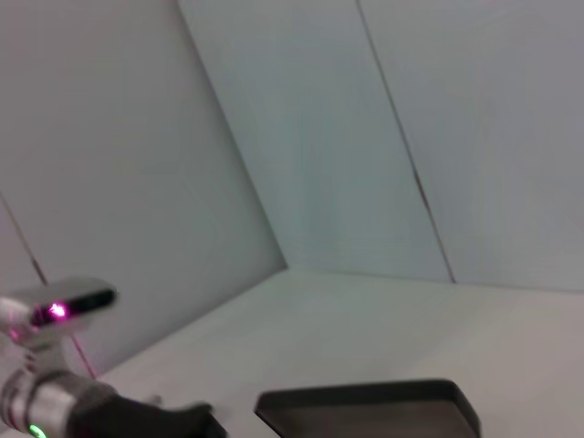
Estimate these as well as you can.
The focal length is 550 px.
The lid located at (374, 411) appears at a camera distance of 38.0 cm.
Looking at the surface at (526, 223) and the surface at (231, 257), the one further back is the surface at (231, 257).
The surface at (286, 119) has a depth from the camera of 85.2 cm.
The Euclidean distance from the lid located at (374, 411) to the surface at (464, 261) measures 34.0 cm.
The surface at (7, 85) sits 84.2 cm from the camera.
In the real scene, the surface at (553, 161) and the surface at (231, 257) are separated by 63.9 cm, point to point.
